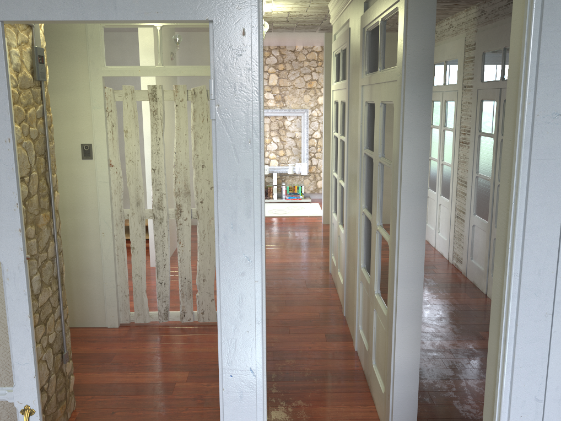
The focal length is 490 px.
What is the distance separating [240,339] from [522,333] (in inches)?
30.7

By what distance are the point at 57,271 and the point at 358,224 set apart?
211cm

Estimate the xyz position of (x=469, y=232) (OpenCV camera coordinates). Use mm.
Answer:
(2105, 241, 5467)

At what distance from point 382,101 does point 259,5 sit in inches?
73.3

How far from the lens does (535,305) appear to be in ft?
4.44

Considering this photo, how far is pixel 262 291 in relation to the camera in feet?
4.48

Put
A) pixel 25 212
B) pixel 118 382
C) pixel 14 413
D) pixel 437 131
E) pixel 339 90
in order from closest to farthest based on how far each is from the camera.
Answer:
1. pixel 14 413
2. pixel 25 212
3. pixel 118 382
4. pixel 339 90
5. pixel 437 131

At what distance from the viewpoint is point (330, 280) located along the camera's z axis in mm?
5496

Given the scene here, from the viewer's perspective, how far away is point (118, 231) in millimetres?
4244

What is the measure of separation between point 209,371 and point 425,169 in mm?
2249

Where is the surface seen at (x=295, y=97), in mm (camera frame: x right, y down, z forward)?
(297, -2202, 9430)

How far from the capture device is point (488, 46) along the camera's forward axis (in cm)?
482

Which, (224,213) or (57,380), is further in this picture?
(57,380)

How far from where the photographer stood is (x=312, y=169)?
384 inches

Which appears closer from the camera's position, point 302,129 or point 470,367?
point 470,367

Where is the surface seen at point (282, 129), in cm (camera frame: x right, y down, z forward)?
(4, -159, 956)

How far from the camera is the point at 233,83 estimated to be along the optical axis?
1.21 meters

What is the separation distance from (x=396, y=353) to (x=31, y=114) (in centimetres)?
236

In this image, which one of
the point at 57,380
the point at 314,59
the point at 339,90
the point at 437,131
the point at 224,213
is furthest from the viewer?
the point at 314,59

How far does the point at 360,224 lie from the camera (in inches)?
147

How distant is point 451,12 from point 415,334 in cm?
438

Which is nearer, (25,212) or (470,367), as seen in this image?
(25,212)

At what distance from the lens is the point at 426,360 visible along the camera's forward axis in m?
3.84
